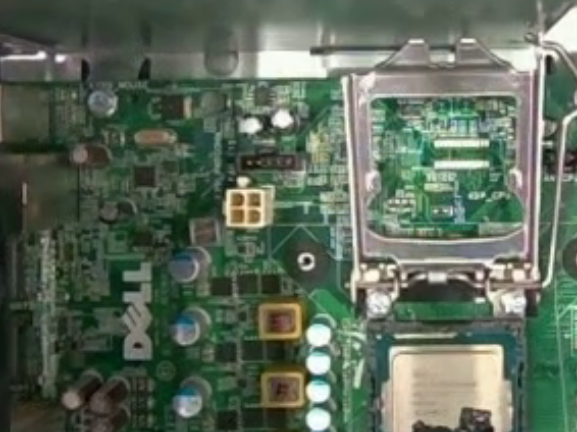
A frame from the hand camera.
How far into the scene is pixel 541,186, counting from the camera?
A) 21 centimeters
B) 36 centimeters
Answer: A
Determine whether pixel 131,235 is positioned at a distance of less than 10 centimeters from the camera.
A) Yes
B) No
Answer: B
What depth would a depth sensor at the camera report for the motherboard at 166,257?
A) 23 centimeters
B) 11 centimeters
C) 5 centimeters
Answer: A
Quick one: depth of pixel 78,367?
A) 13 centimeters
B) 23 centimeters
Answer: B
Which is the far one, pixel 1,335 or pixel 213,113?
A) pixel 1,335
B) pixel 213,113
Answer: B
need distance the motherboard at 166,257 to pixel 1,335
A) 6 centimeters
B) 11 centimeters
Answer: A
